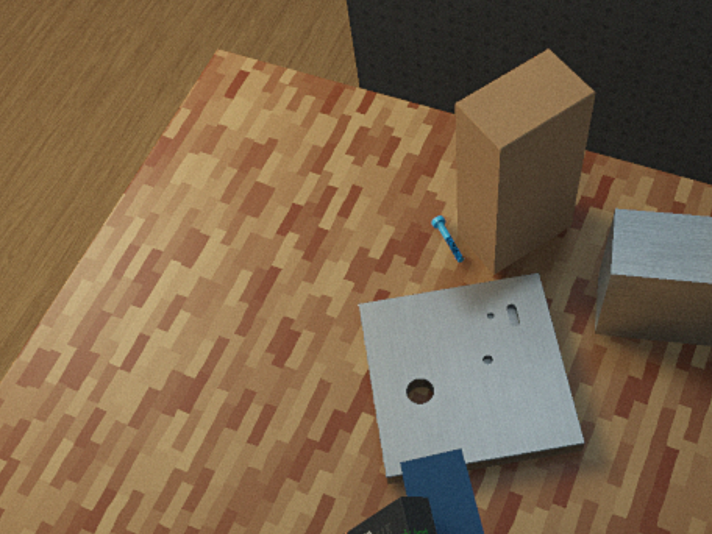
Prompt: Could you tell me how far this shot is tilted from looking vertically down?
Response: Roughly 32 deg.

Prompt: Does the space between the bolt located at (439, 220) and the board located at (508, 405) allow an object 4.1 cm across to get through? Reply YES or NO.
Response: NO.

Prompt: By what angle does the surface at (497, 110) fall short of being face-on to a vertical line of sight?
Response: Roughly 0 deg.

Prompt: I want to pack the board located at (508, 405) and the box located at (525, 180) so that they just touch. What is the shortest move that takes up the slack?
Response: Roughly 1.4 cm.

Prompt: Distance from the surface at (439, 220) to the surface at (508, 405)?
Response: Roughly 17.4 cm.

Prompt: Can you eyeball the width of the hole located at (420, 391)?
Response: Roughly 2.1 cm.

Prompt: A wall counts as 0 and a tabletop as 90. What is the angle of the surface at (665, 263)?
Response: Roughly 90 deg.

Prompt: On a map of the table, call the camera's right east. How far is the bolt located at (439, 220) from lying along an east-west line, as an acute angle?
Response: Roughly 67 deg.

